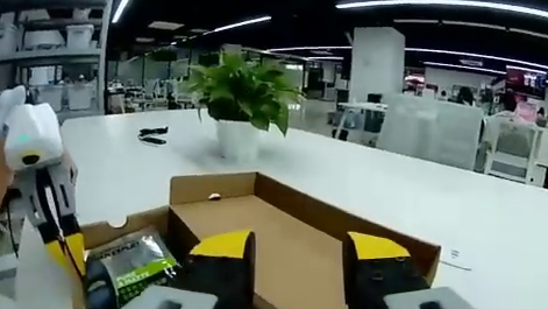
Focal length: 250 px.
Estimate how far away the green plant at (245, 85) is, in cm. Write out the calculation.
Actual size ~ 18.3 cm
Opposite edges: (236, 121), (251, 62)
Size in pixels = sqrt((251 - 236)**2 + (121 - 62)**2) = 61 px
Distance from the camera = focal length * actual size / size in pixels = 250 * 18.3 / 61 = 75.0 cm
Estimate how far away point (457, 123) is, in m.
0.840
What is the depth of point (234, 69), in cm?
68.5
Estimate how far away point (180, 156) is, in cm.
73.4
